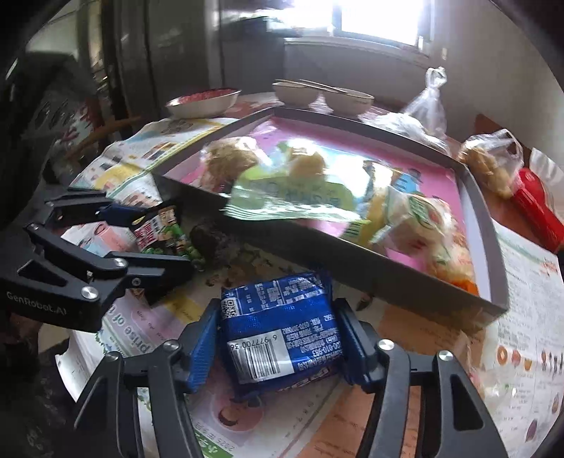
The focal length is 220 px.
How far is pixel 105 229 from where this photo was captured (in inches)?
6.62

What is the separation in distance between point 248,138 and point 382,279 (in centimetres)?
16.6

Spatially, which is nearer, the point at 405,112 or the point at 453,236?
the point at 453,236

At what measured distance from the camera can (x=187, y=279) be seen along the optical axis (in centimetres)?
13.0

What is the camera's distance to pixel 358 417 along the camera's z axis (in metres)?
0.081

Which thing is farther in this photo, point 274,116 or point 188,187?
point 274,116

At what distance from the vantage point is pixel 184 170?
7.64 inches

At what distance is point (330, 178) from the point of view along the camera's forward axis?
137mm

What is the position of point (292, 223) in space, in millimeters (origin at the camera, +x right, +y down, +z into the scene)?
(6, -12, 116)

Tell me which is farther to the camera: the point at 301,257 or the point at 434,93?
the point at 434,93

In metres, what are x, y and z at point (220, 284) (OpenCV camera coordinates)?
(-0.039, 0.025, 0.135)

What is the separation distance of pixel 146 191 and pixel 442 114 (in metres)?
0.542

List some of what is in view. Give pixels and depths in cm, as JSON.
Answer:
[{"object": "blue biscuit packet", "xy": [282, 334], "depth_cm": 9.1}]

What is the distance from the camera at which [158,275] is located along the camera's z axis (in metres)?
0.106

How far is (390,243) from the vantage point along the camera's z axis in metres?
0.112

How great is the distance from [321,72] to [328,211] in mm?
1295

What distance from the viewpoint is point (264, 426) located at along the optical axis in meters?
0.080

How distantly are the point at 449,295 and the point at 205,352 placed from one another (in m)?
0.127
